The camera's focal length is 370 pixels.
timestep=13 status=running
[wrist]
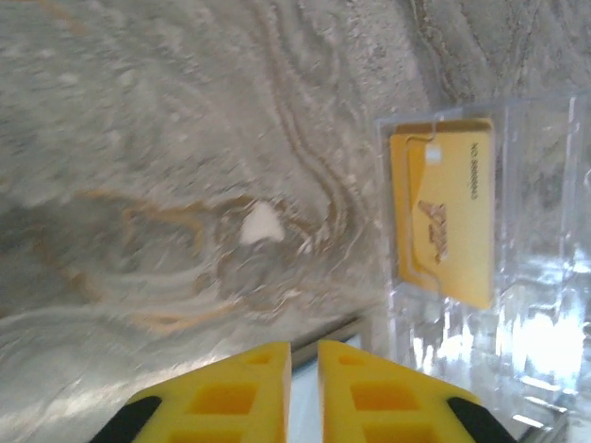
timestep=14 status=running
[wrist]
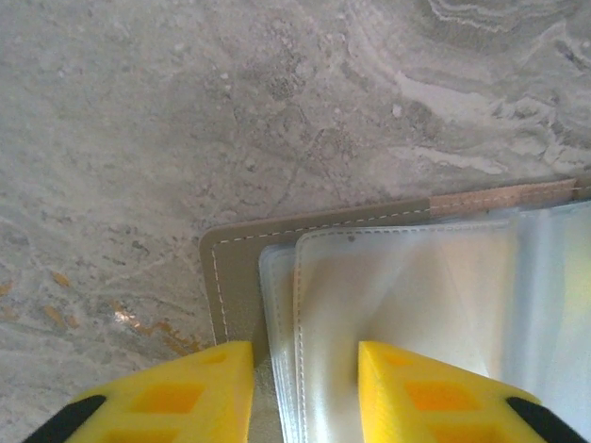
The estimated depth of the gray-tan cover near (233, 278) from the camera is nine centimetres.
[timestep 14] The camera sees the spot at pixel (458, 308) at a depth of ten centimetres.
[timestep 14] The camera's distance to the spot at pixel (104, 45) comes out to eight centimetres.
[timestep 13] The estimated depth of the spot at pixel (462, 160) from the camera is seventeen centimetres.
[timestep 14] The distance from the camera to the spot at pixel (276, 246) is nine centimetres.
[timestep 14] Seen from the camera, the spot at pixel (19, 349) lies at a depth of nine centimetres.
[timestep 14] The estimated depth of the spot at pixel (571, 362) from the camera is eleven centimetres.
